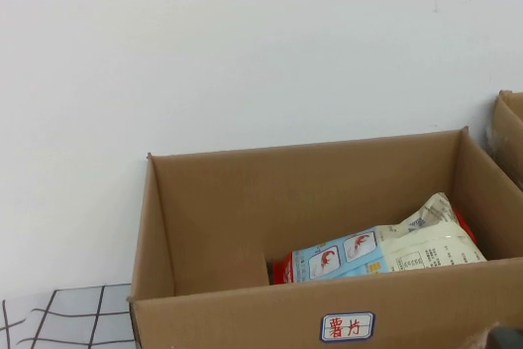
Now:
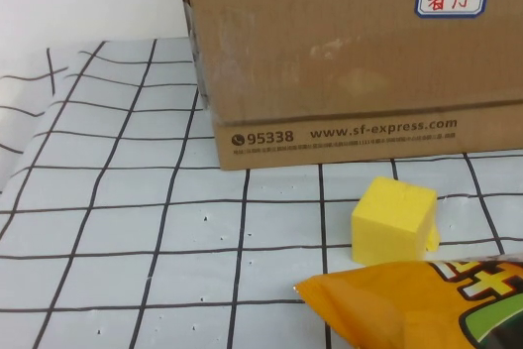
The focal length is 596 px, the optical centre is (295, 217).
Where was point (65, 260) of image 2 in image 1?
out of view
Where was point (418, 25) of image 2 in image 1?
[323, 347]
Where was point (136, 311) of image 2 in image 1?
out of view
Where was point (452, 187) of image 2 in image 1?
out of view
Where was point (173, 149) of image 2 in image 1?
out of view
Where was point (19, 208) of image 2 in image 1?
out of view
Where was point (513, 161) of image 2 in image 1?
out of view
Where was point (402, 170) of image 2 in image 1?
out of view
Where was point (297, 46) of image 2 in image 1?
out of view
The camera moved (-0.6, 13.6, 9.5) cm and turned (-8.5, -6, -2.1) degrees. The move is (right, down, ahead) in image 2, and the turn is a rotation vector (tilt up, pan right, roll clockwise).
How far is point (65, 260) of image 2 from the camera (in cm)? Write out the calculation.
Same point in image 1: out of view, so can't triangulate
Estimated depth: about 34.4 cm
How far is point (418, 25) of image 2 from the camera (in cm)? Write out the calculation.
Same point in image 1: (323, 347)
Lens distortion: small
With the camera's turn undone = (323, 347) rotated by (8.5, 6, 2.1) degrees = (382, 259)
Parallax in y = 259 - 25 = 234 px
Pixels from centre = 259 - 217 = 42 px
Depth = (focal length * move down - pixels from centre * move ahead) / parallax = (596 * 13.6 - 42 * 9.5) / 234 = (8105.6 - 399) / 234 = 7706.6 / 234 = 32.9 cm
